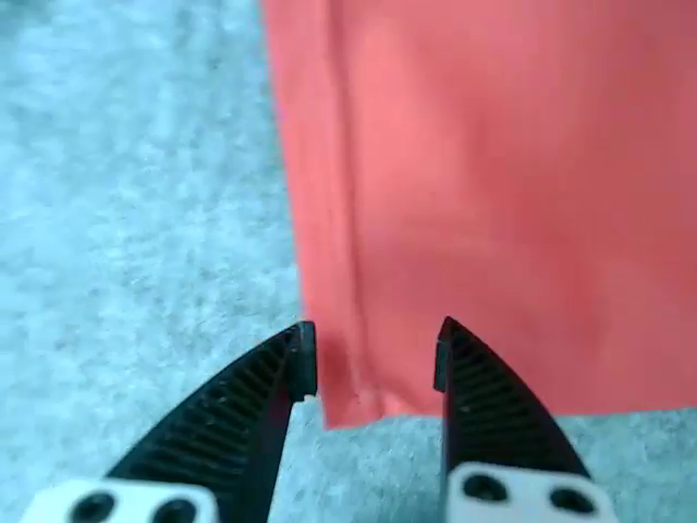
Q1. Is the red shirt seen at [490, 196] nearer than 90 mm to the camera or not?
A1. No.

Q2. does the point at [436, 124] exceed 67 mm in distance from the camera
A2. Yes.

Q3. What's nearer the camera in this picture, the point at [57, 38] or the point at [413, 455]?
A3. The point at [57, 38].

